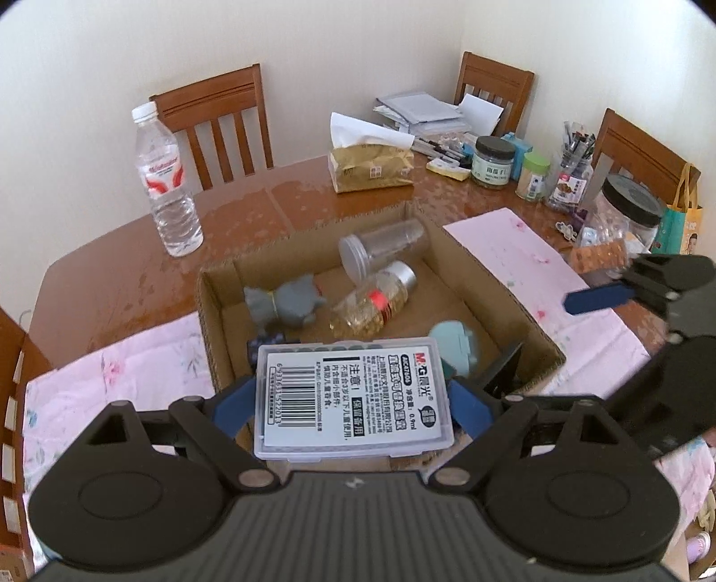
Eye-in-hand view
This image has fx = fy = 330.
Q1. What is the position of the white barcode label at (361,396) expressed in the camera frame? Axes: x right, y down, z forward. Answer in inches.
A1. (0.1, 1.6, 5.5)

